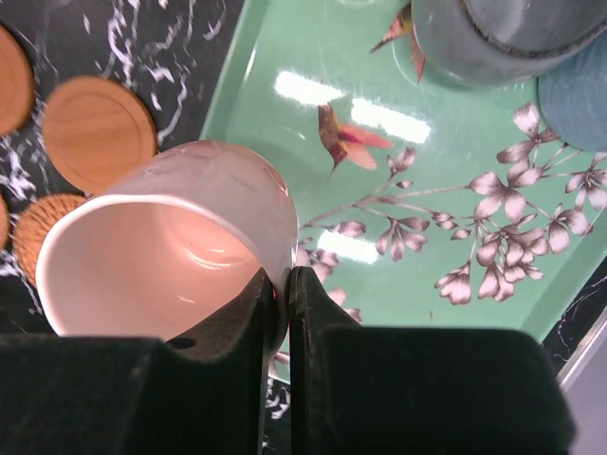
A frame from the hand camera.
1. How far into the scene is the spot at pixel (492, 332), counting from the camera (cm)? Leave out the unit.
3
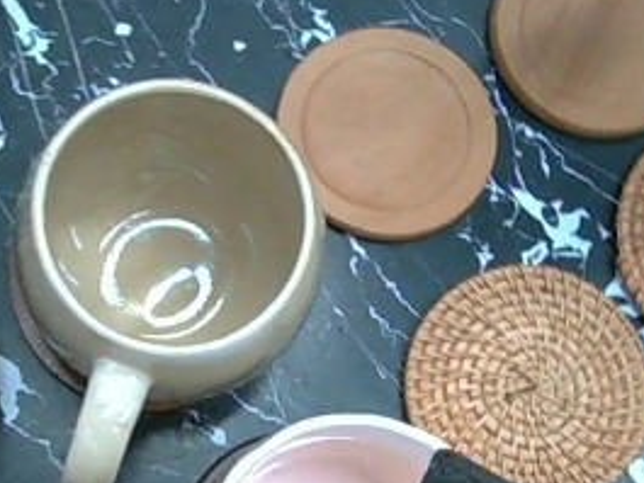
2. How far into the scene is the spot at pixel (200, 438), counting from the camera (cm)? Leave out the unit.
36
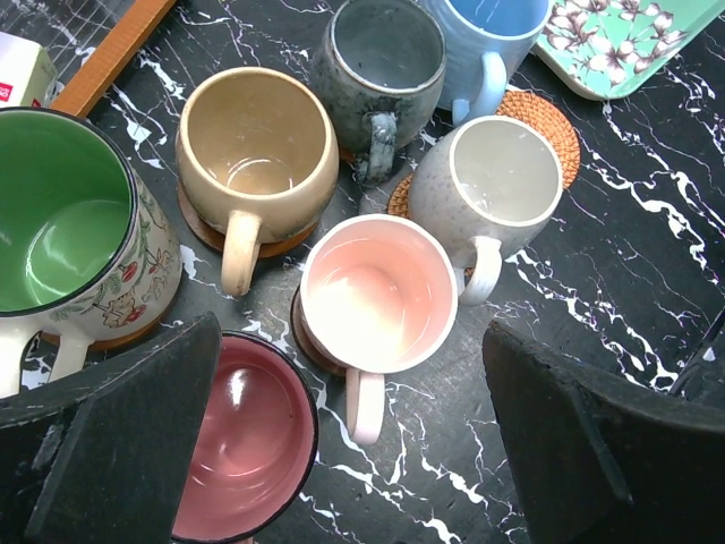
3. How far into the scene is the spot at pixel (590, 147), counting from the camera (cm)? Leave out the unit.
41
